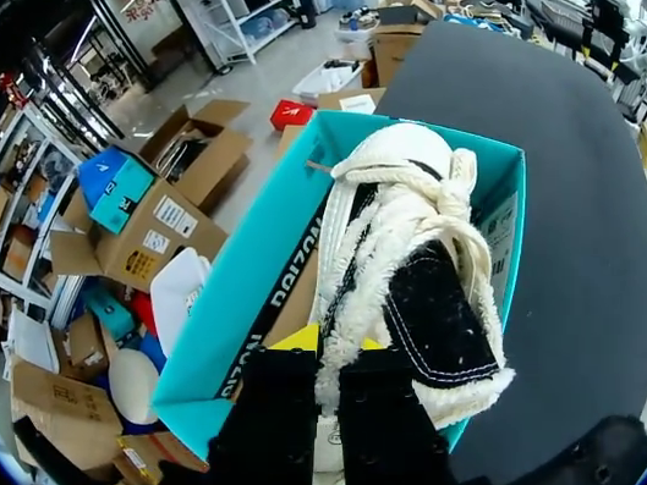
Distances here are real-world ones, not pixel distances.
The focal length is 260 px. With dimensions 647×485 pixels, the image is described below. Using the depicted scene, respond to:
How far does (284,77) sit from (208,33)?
1337mm

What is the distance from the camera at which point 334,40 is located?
209.7 centimetres

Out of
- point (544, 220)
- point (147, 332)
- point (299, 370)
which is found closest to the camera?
point (299, 370)

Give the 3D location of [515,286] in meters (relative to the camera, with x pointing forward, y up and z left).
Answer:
(0.256, -0.058, -0.239)

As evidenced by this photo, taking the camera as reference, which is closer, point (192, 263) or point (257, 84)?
point (192, 263)

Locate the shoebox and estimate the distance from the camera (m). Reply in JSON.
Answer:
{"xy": [247, 310], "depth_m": 0.246}

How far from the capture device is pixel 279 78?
6.407ft

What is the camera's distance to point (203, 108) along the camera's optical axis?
1493 mm

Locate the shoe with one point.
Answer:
(405, 248)

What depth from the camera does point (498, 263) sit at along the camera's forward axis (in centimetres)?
16.6

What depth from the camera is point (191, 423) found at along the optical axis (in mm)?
172

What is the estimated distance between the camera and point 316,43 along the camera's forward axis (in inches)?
84.83

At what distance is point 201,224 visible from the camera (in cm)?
117.2

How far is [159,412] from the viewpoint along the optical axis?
0.159 meters

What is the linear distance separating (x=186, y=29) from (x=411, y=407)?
345.0cm

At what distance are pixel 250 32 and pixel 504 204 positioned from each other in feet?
10.504

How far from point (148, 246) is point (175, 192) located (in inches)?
10.41

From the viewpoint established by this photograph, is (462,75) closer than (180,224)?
Yes

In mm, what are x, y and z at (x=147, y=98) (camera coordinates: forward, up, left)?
(2549, 1956, 2466)
